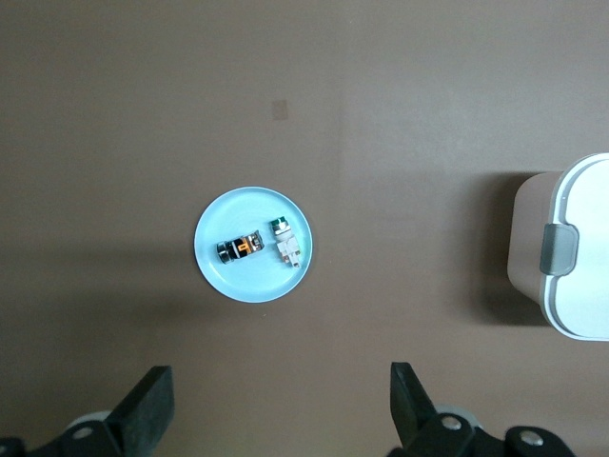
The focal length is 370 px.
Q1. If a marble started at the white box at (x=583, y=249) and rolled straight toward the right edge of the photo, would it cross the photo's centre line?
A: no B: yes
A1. A

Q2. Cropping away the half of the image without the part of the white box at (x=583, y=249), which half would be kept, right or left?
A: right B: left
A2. A

